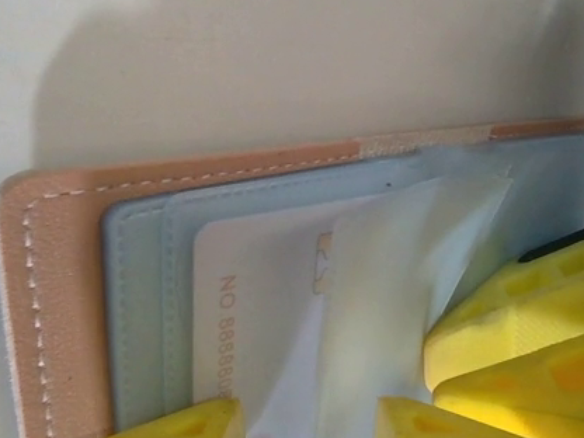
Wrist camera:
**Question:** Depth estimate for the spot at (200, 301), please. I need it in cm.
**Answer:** 8.7 centimetres.

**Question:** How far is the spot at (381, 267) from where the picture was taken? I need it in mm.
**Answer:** 112 millimetres.

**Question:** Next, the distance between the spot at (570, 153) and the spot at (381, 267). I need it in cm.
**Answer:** 6.8 centimetres.

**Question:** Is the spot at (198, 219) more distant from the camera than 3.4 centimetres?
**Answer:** Yep.

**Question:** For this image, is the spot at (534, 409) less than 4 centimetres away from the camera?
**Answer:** Nope.

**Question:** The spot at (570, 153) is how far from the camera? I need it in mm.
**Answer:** 142 millimetres.

